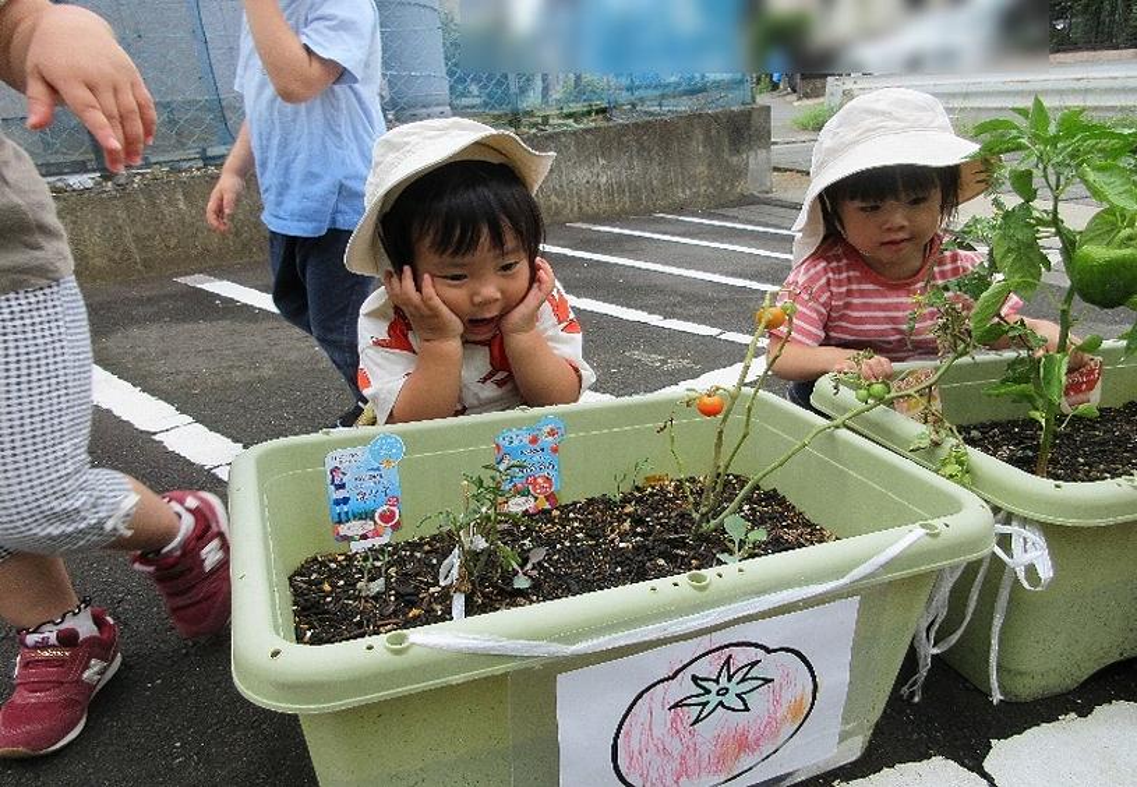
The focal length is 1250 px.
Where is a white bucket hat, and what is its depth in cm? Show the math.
Pixel: (422, 159)
Endpoints: (343, 257), (508, 131)
Span in pixels = sqrt((508 - 343)^2 + (257 - 131)^2) = 208 px
Actual span: about 20.7 cm
Distance from the camera = focal length * actual span / span in pixels = 1250 * 20.7 / 208 = 124.4 cm
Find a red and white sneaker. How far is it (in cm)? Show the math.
Pixel: (194, 567)
Endpoints: (191, 638), (197, 491)
Span in pixels = sqrt((197 - 191)^2 + (638 - 491)^2) = 147 px
Actual span: about 14.7 cm
Distance from the camera = focal length * actual span / span in pixels = 1250 * 14.7 / 147 = 125.0 cm
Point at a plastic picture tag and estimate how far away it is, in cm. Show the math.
Pixel: (364, 491)
Endpoints: (357, 550), (373, 440)
Span in pixels = sqrt((373 - 357)^2 + (550 - 440)^2) = 111 px
Actual span: about 10.3 cm
Distance from the camera = focal length * actual span / span in pixels = 1250 * 10.3 / 111 = 116.0 cm
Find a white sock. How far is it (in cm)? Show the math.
Pixel: (66, 621)
Endpoints: (27, 638), (91, 617)
Span in pixels = sqrt((91 - 27)^2 + (638 - 617)^2) = 67 px
Actual span: about 6.4 cm
Distance from the camera = focal length * actual span / span in pixels = 1250 * 6.4 / 67 = 119.4 cm
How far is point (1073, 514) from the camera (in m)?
1.03
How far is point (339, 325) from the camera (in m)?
1.53
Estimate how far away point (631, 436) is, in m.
1.26
